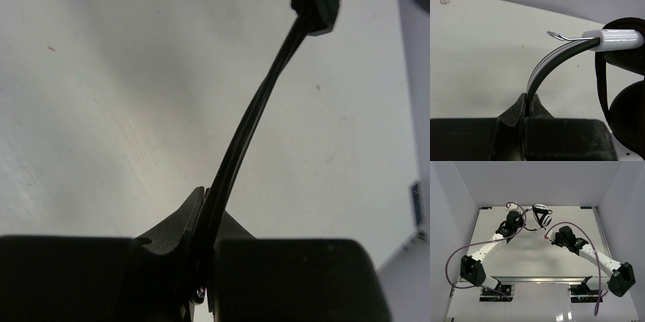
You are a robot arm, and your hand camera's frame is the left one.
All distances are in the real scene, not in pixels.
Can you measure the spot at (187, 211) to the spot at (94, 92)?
Roughly 190 mm.
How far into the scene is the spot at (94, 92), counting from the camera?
Roughly 241 mm.
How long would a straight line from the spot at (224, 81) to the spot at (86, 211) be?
Roughly 204 mm.
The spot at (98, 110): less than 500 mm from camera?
Yes.
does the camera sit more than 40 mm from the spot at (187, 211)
Yes.
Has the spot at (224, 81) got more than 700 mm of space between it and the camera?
No.
